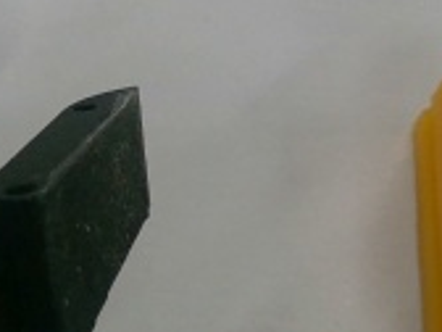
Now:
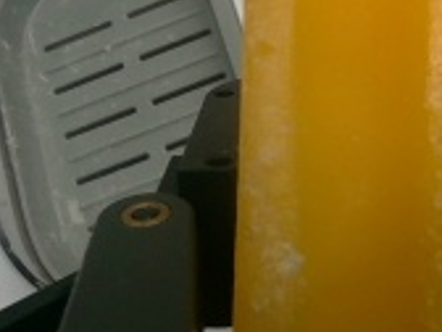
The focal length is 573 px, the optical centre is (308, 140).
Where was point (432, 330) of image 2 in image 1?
moved
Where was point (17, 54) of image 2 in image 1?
out of view
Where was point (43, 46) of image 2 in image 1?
out of view
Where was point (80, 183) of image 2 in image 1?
out of view
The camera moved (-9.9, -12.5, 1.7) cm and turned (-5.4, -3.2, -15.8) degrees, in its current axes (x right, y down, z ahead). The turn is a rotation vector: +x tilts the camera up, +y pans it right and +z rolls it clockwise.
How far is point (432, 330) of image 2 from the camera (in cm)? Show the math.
In image 1: it moved, so can't triangulate
Estimated depth ≈ 6.9 cm
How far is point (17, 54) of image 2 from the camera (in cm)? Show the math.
In image 1: out of view, so can't triangulate
Estimated depth ≈ 19.1 cm
